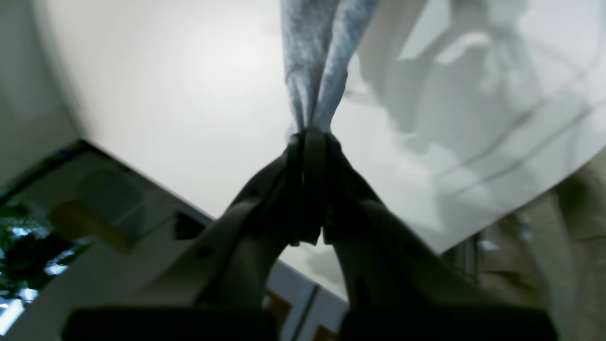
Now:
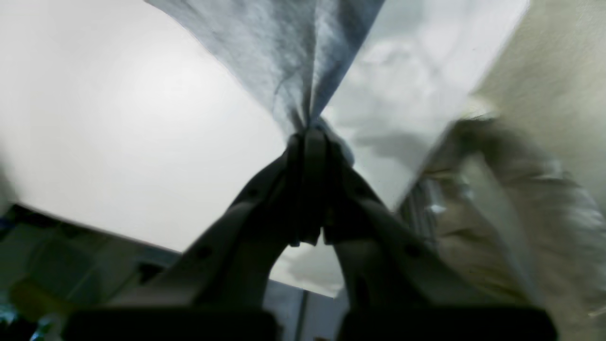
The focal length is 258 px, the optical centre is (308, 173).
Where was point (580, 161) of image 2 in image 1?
out of view
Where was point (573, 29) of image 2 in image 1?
out of view
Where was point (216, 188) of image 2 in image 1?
hidden
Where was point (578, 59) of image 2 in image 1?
out of view
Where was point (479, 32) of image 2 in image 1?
out of view
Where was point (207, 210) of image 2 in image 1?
hidden
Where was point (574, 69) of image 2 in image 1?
out of view
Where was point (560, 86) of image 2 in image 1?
out of view
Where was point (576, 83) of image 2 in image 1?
out of view
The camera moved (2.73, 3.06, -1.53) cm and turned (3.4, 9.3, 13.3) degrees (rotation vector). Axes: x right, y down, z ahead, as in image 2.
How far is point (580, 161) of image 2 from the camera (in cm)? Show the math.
Same point in image 1: out of view, so can't triangulate
Depth ≈ 112.2 cm
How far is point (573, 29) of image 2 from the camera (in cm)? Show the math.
Same point in image 1: out of view, so can't triangulate
Depth ≈ 83.3 cm
